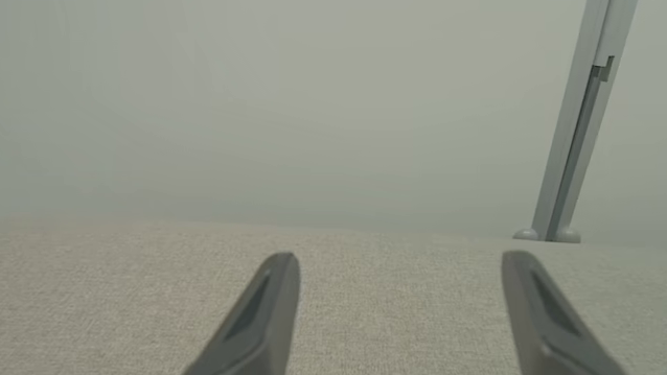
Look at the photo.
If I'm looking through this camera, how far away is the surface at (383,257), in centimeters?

40.8 centimeters

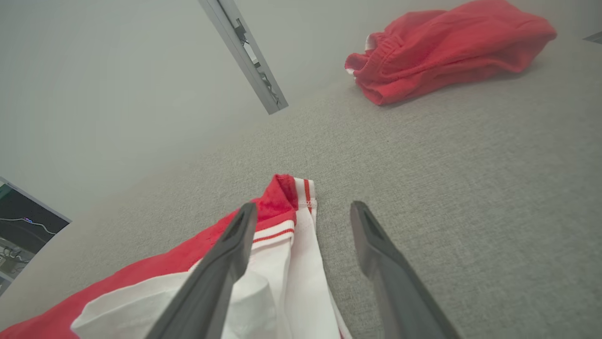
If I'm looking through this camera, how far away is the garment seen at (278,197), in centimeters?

17.6 centimeters

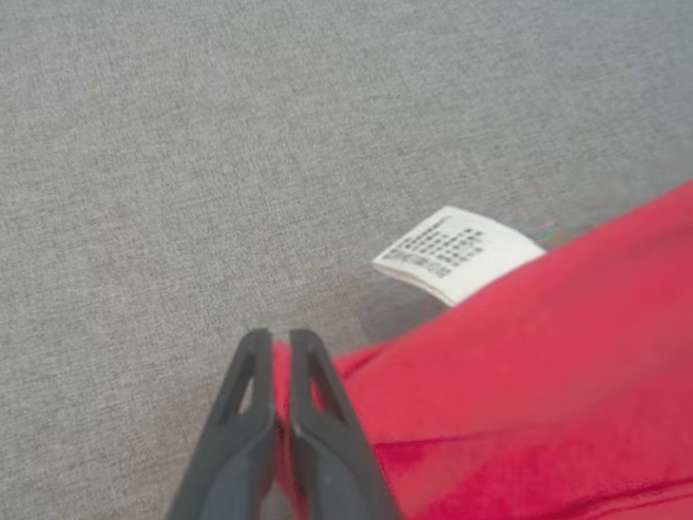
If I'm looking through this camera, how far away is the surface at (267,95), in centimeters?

19.6 centimeters

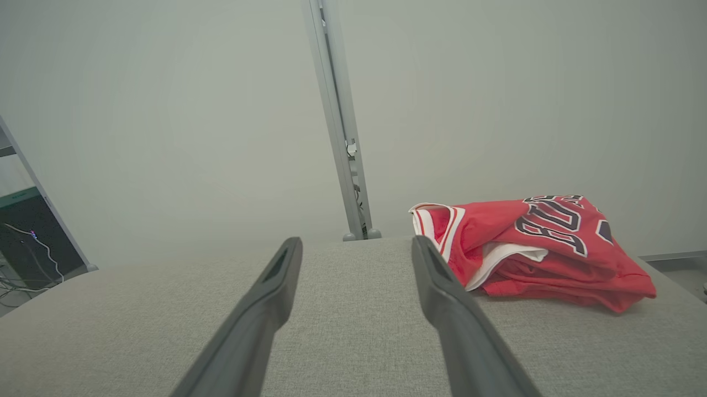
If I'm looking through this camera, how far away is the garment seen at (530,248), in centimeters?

27.1 centimeters

